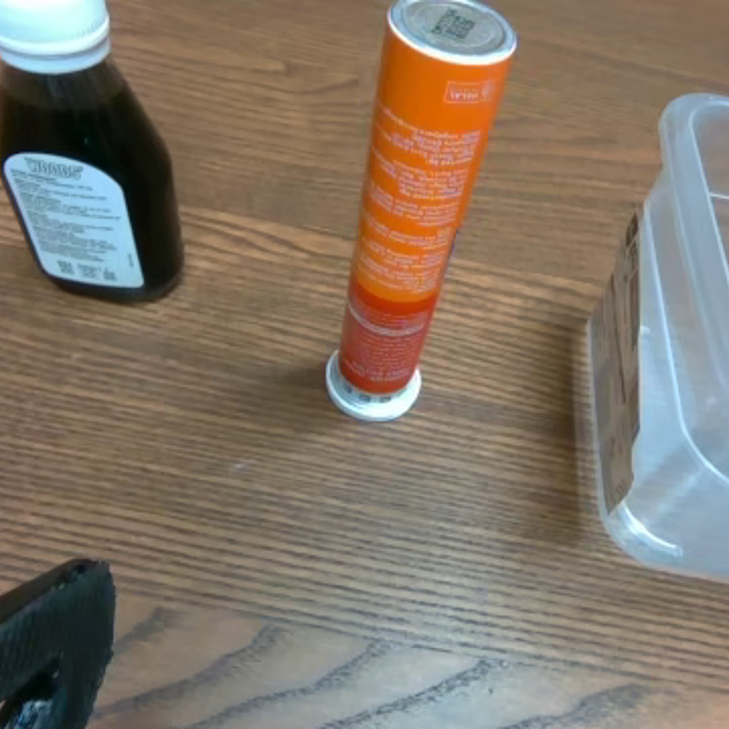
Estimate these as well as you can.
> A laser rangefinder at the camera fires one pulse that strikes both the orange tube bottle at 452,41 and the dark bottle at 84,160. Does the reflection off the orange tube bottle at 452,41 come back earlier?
Yes.
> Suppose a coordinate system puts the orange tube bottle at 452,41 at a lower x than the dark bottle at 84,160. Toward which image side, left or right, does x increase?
Left.
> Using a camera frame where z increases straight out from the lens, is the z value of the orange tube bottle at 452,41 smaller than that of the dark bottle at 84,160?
Yes.
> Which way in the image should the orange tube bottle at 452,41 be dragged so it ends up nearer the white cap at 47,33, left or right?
Left.
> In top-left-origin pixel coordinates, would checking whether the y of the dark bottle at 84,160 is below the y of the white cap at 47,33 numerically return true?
No.
